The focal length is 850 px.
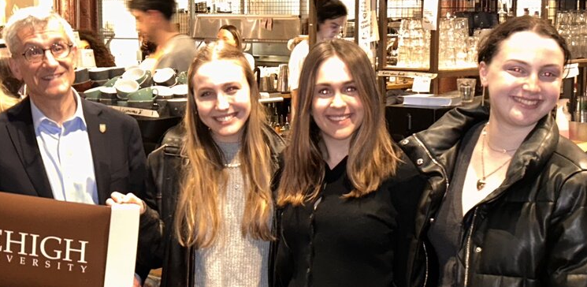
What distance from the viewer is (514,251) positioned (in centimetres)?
202

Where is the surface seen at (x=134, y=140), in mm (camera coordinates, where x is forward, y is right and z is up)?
(2626, -497, 10)

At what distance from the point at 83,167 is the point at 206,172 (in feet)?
1.36

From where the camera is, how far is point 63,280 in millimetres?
2354

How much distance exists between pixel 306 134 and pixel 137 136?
0.61 metres

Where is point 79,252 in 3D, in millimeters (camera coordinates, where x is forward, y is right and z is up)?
(2338, -593, -300)

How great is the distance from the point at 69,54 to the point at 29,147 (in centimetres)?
30

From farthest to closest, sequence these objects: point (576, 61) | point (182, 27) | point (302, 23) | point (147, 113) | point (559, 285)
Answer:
point (182, 27), point (302, 23), point (576, 61), point (147, 113), point (559, 285)

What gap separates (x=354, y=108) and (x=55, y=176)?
0.93 meters

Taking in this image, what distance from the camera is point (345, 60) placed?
89.5 inches

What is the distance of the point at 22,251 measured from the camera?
2346 millimetres

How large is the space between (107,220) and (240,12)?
8.87 m

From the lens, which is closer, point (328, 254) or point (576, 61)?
point (328, 254)

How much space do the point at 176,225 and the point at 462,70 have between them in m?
3.20

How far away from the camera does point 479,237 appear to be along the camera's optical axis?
6.74 ft

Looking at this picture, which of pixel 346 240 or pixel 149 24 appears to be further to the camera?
pixel 149 24

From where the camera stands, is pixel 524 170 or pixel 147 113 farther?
pixel 147 113

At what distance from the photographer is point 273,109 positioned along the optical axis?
5.41 m

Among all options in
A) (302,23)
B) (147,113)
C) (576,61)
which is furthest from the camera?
(302,23)

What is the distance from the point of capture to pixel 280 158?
2.47 metres

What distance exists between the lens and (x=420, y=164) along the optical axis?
2.24 m

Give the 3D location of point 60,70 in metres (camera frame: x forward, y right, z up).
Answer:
(2.48, -0.69, 0.22)

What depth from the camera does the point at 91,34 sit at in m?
8.11
